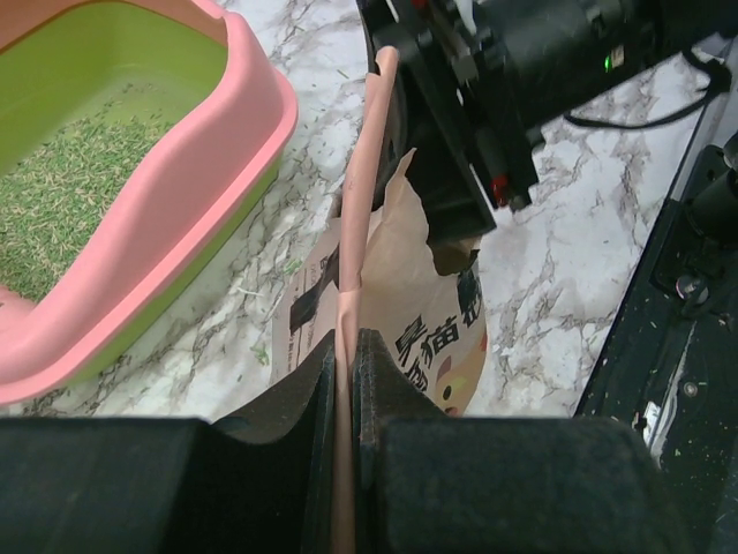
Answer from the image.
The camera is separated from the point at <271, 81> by 0.375 meters.
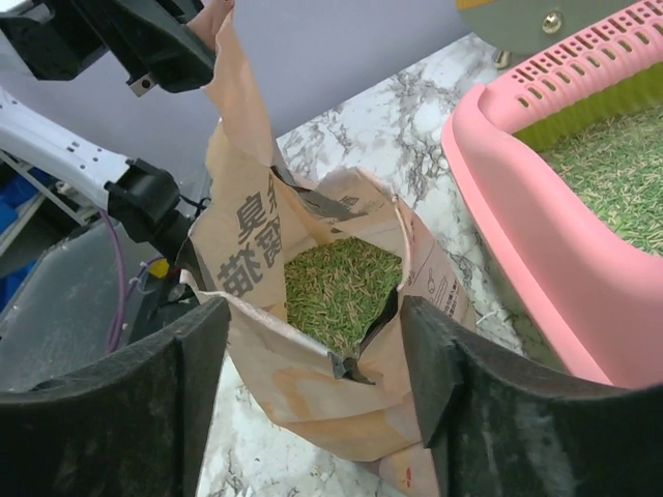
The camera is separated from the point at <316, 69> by 0.737 meters.
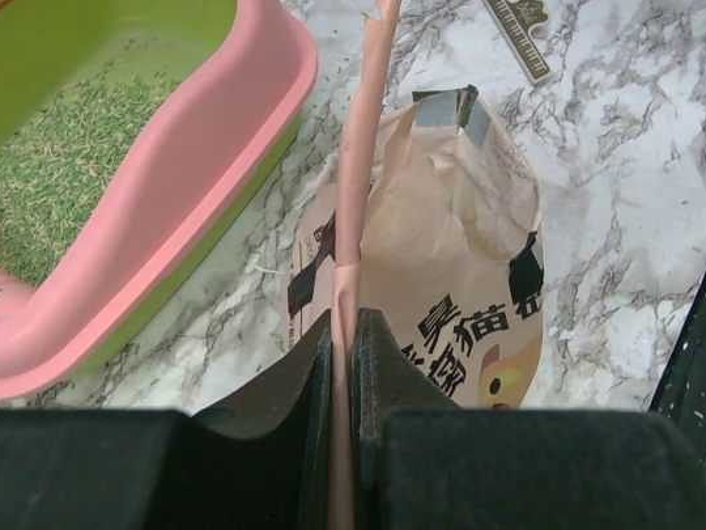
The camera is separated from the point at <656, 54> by 0.476 meters.
